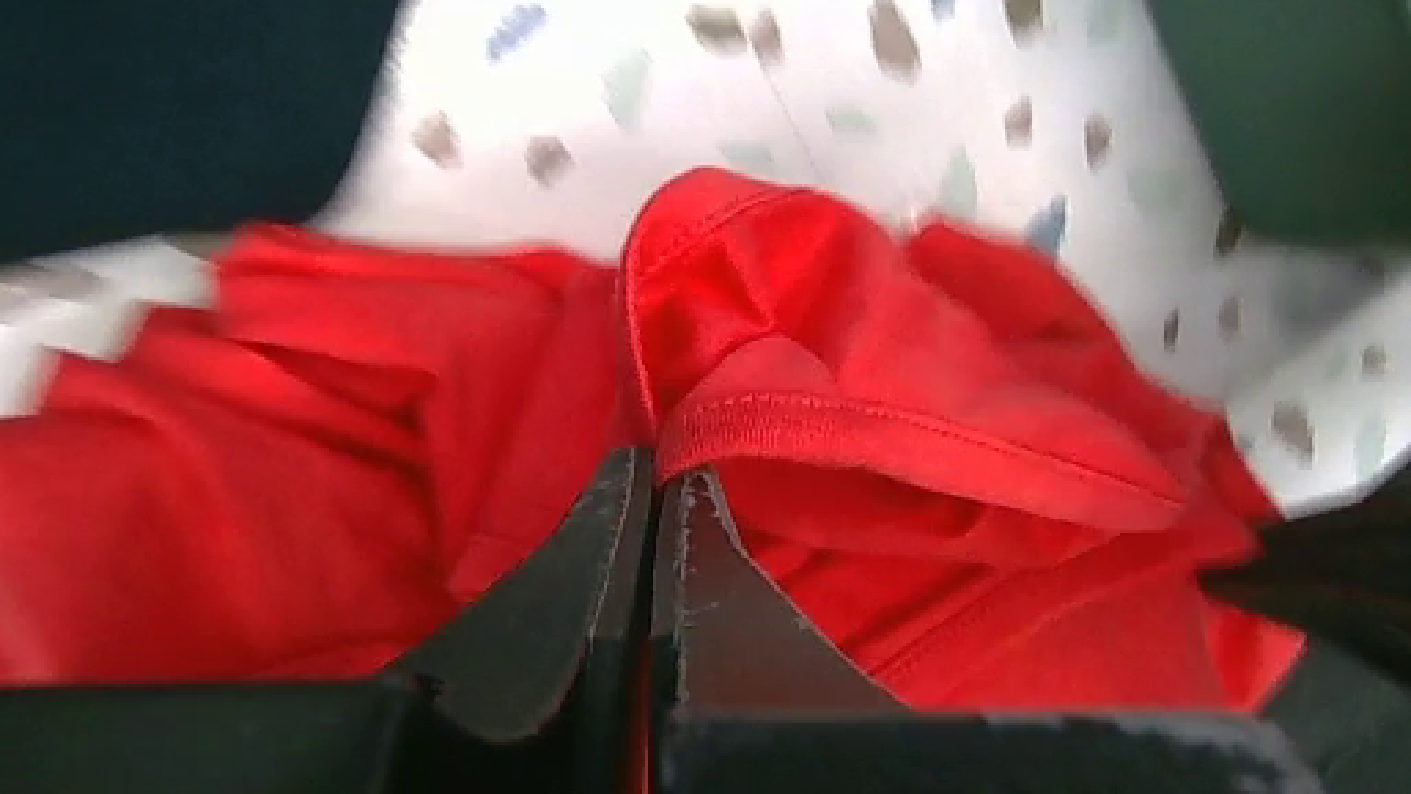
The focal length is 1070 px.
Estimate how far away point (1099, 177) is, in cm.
28.9
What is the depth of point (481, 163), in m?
0.239
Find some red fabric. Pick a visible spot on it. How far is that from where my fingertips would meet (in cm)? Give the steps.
Where the fingertips would meet: pixel (661, 480), depth ≈ 14.8 cm
Red fabric: pixel (314, 460), depth ≈ 19.6 cm
Ahead = object depth − fingertip depth = 19.6 − 14.8 = 4.8 cm
Right of the fingertips ≈ -6.6 cm
Down from the fingertips ≈ 0.4 cm
Total distance = √(ahead² + right² + down²) = √(4.8² + (-6.6)² + 0.4²) = 8.2 cm
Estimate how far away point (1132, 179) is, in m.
0.292
